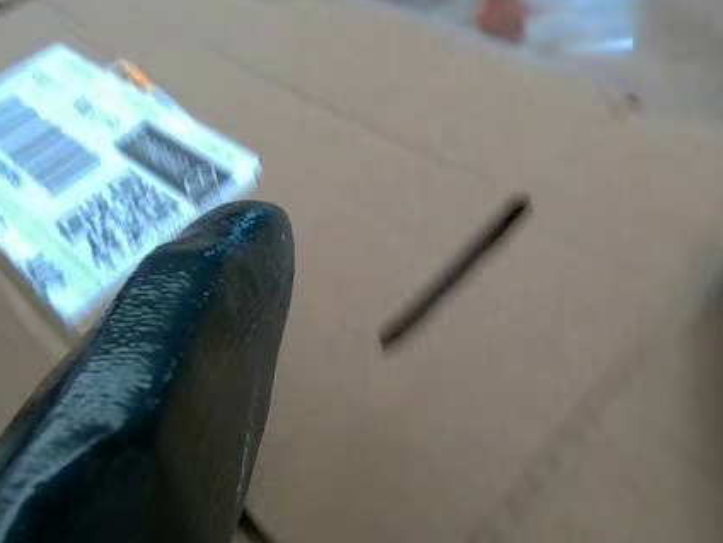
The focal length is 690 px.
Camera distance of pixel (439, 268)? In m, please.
0.12 meters
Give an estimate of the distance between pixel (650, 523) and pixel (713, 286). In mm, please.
39 millimeters
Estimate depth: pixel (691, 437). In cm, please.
9 centimeters
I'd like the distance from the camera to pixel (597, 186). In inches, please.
5 inches
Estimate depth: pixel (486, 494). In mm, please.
87 millimeters
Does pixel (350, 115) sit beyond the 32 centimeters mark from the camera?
No
